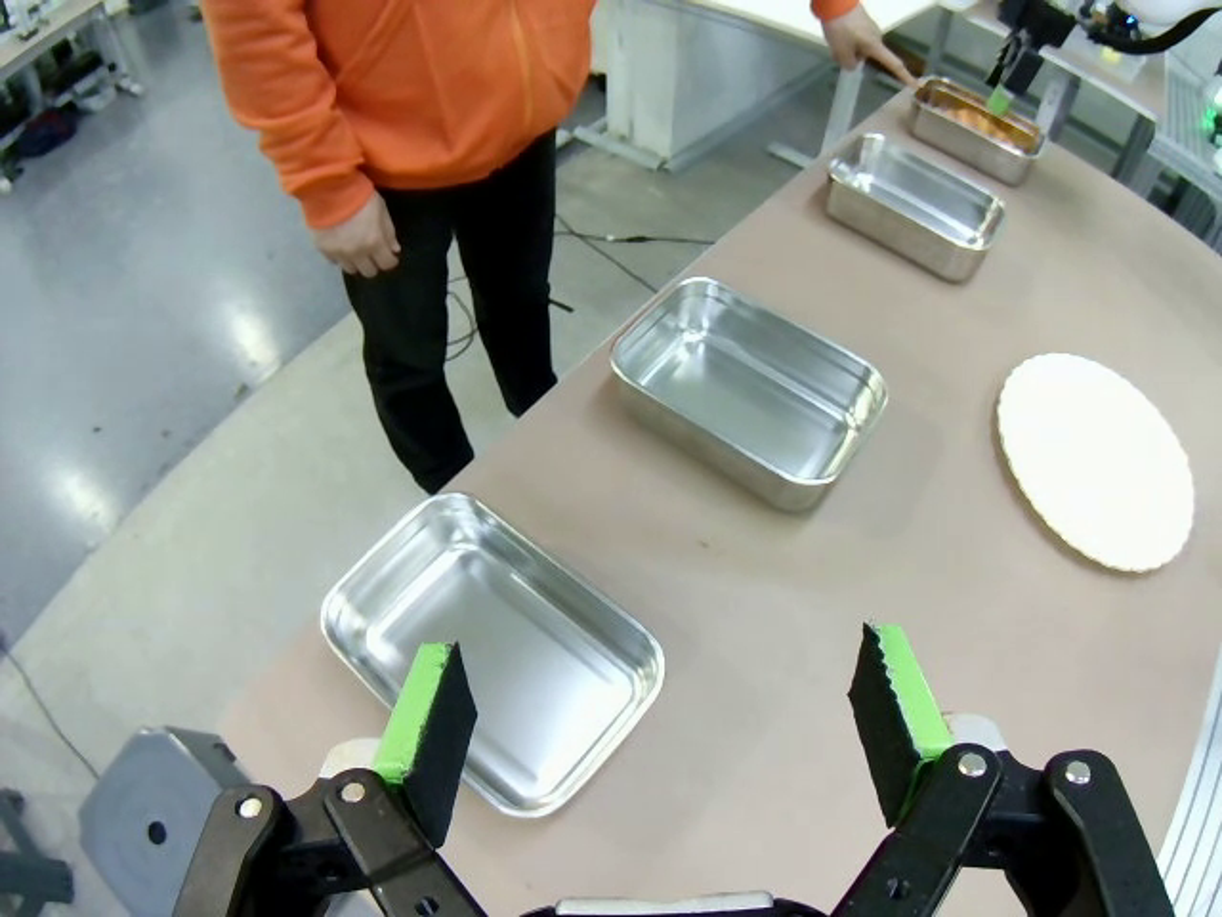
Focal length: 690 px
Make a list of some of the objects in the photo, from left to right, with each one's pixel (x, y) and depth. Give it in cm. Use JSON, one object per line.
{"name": "gray plastic stool", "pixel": [142, 824], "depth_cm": 70.1}
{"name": "silver metal tray", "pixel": [560, 675], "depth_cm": 41.9}
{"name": "silver metal tray", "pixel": [753, 394], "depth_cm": 53.7}
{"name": "silver metal tray", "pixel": [928, 214], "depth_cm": 67.7}
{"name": "silver metal tray", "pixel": [948, 115], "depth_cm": 79.9}
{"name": "white round plate", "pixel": [1085, 447], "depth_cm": 50.8}

